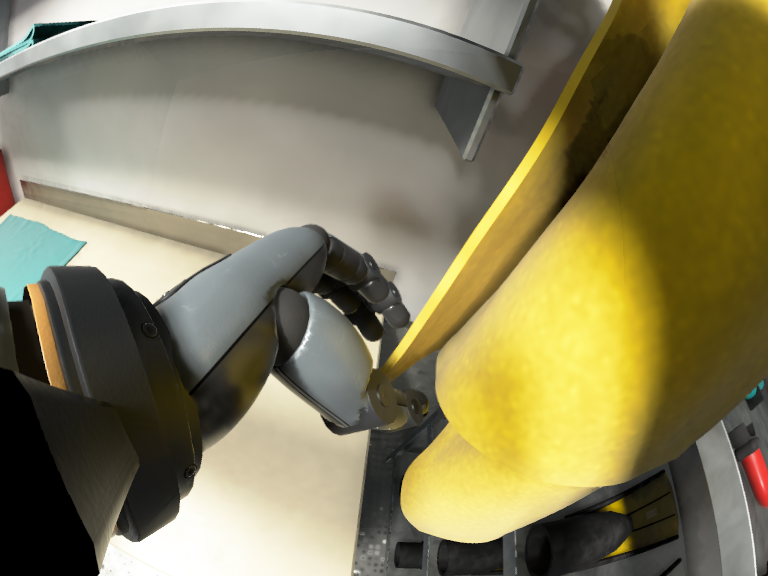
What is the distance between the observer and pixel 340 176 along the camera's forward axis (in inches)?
18.61

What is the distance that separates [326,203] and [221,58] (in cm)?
31.6

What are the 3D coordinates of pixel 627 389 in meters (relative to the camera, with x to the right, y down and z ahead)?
(0.067, 0.028, 0.063)

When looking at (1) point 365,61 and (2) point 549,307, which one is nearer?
(2) point 549,307

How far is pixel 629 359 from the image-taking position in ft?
0.201

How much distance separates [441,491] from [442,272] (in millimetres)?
452

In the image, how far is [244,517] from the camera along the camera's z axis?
274 millimetres

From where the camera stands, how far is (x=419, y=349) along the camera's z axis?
162mm

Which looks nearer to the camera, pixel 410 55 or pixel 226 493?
pixel 410 55

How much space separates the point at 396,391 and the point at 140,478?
0.351 feet

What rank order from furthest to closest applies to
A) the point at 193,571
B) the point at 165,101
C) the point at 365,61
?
the point at 165,101, the point at 365,61, the point at 193,571

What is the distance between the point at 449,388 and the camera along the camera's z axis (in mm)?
122

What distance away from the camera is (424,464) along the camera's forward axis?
20.1cm

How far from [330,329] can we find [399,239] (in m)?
0.468

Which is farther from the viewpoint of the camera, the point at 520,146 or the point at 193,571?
the point at 520,146

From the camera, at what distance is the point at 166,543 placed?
0.681 ft

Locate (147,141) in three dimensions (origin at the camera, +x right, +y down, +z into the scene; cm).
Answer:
(-46.3, -28.7, 42.4)

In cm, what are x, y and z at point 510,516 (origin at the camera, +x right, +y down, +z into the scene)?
(7.7, 14.0, 13.9)

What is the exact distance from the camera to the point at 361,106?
39.4 cm

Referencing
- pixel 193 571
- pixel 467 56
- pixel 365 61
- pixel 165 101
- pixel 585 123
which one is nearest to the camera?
pixel 585 123

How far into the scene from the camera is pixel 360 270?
16.2 centimetres

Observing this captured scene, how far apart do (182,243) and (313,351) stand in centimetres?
66.1

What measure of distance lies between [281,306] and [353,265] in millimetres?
76
